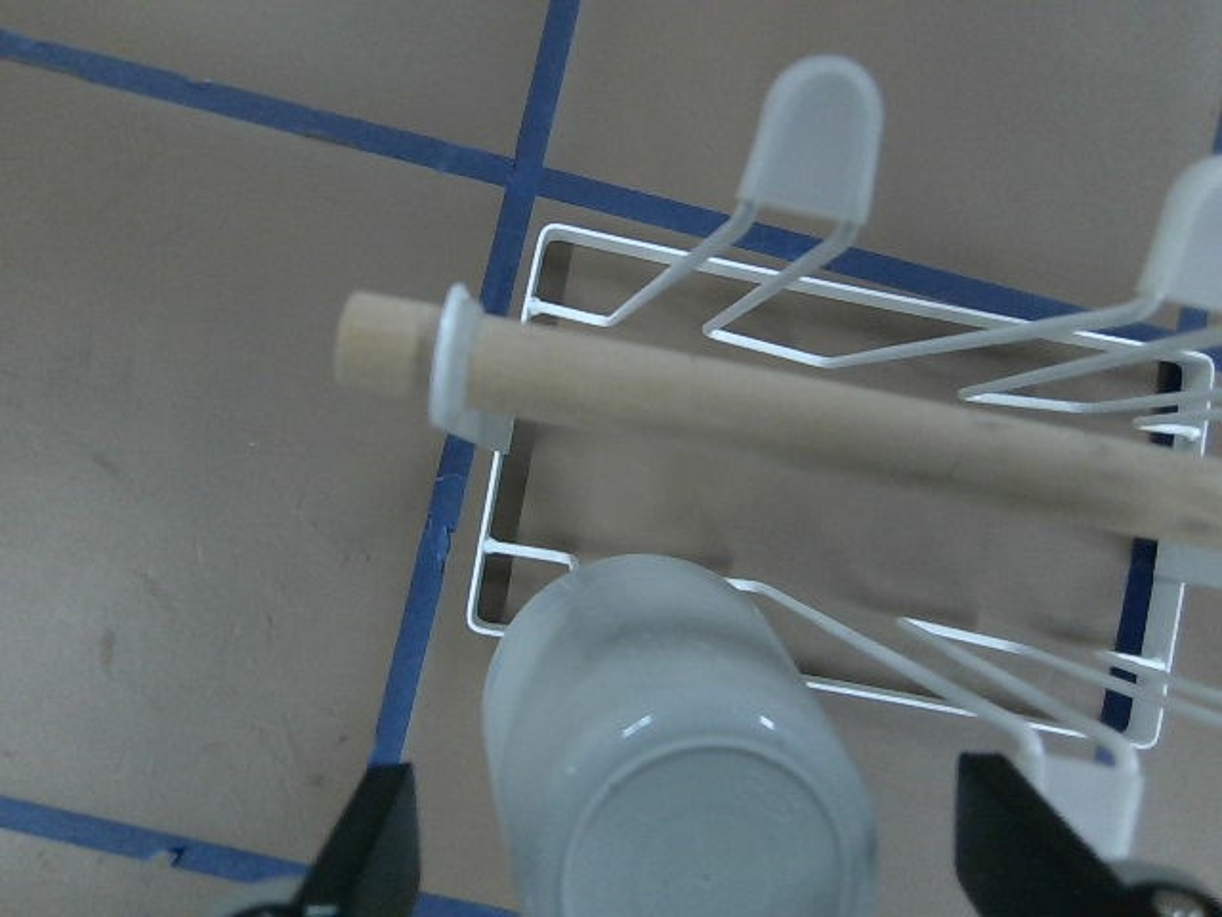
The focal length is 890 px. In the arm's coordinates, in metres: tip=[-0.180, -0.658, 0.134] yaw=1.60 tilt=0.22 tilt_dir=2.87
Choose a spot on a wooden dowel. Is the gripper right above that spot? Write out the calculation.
Wooden dowel: pixel (537, 373)
Going straight down, the gripper lands at: (680, 778)
Offset right in the picture ~ -0.024 m
Offset up in the picture ~ 0.065 m
Picture right, in the arm's axes = (cos(yaw), sin(yaw)) = (cos(1.60), sin(1.60)) = (-0.029, 1.000)
Picture up, in the arm's axes = (-sin(yaw), cos(yaw)) = (-1.000, -0.029)
Move = offset right * picture right + offset up * picture up = -0.024 * (-0.029, 1.000) + 0.065 * (-1.000, -0.029) = (-0.064, -0.026) m
Target = tip + move = (-0.180, -0.658) + (-0.064, -0.026) = (-0.244, -0.684) m
Distance to move = sqrt((-0.064)**2 + (-0.026)**2) = 0.069 m
Lined up (within 0.02 m)? 0.069 >= 0.02, so no
